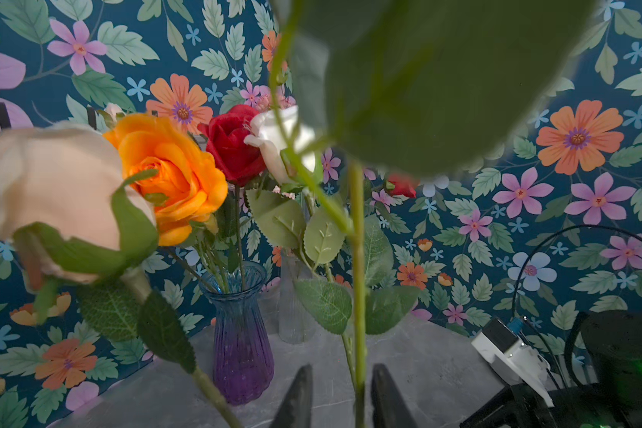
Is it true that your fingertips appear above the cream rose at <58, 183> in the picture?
No

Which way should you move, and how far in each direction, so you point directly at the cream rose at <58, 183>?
4 inches to the left and 2 inches up

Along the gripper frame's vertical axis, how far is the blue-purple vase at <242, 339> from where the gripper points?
10 inches down

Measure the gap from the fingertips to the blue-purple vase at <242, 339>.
About 15 inches

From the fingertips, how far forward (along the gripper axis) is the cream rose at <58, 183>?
About 1 inch

